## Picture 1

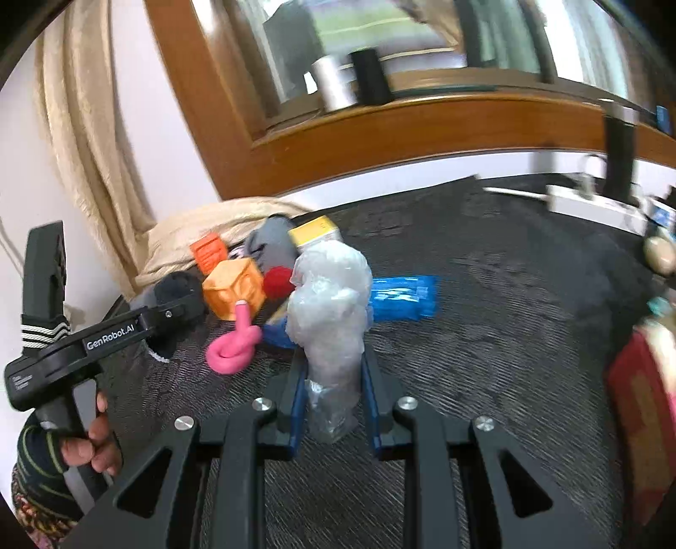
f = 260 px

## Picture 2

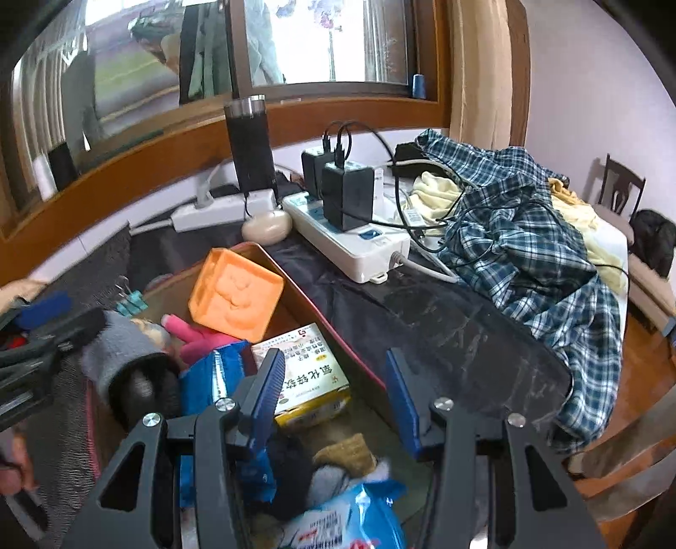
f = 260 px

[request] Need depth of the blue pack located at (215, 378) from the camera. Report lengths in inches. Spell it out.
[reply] Five inches.
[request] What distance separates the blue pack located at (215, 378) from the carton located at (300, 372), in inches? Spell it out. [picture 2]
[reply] Two inches.
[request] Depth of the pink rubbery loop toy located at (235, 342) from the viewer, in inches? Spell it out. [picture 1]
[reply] Nine inches.
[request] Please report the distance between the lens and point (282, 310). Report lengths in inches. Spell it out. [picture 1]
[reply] Ten inches.
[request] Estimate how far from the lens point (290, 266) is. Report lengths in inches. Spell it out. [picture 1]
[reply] Eleven inches.
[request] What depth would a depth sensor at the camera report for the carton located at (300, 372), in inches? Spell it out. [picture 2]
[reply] Six inches.
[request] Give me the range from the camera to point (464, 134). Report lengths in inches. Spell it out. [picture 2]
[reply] Thirty-three inches.
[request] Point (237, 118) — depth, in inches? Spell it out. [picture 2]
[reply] Thirteen inches.
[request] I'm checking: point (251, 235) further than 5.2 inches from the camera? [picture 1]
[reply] Yep.
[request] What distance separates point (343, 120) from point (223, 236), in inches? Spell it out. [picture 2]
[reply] Twenty-one inches.
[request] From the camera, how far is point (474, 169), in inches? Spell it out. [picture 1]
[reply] Sixteen inches.
